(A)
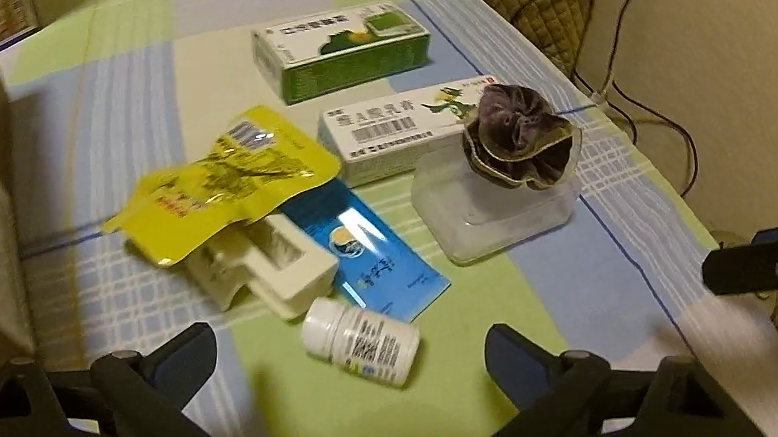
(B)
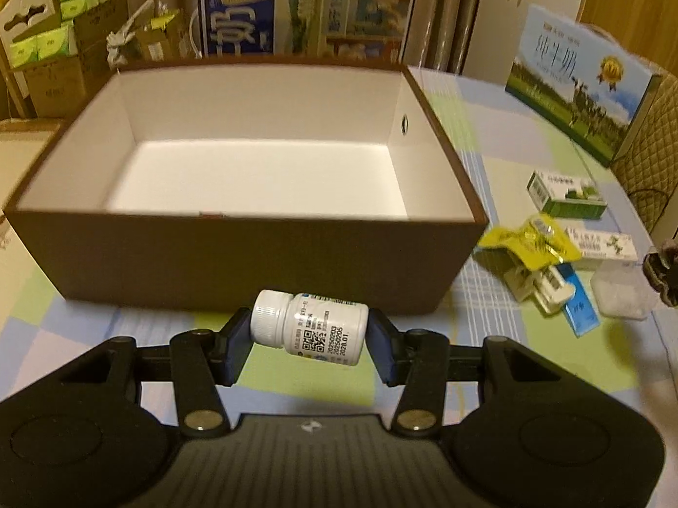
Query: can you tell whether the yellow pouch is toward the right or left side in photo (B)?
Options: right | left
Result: right
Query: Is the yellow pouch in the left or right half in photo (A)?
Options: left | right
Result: left
